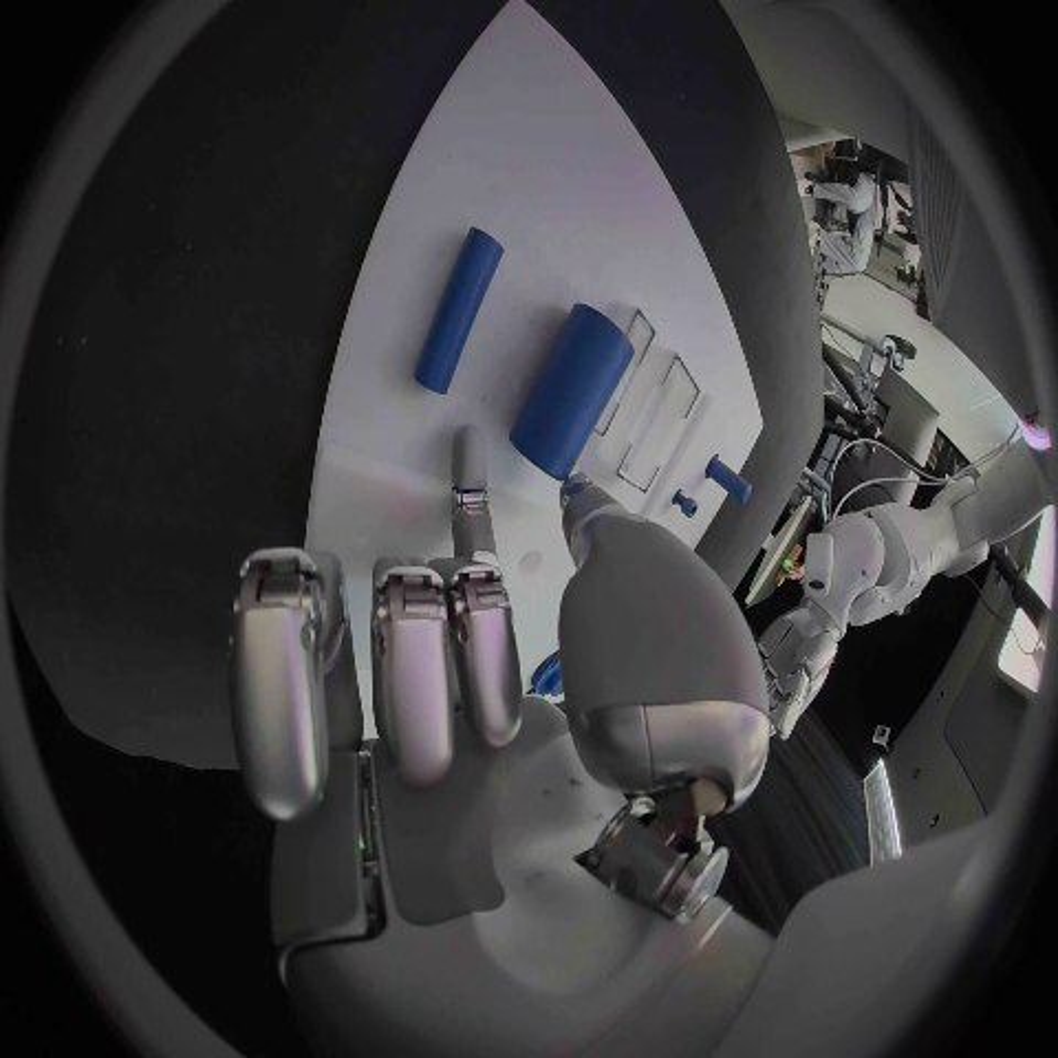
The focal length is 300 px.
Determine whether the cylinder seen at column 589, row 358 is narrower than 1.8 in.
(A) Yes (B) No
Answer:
A
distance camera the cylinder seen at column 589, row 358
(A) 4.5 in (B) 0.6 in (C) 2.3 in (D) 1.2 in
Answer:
A
